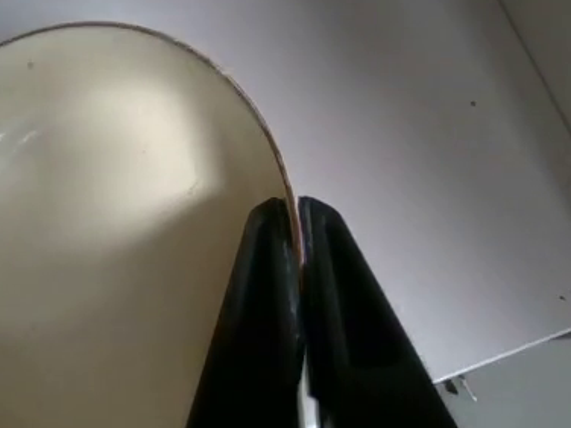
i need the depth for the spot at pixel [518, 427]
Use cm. Its depth is about 31.1 centimeters.
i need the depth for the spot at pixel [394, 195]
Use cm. Its depth is about 21.4 centimeters.
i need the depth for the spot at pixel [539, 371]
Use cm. Its depth is about 26.6 centimeters.
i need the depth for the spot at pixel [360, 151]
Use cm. Its depth is about 22.0 centimeters.
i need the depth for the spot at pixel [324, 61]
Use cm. Its depth is about 23.1 centimeters.
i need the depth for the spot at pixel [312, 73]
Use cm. Its depth is about 22.9 centimeters.
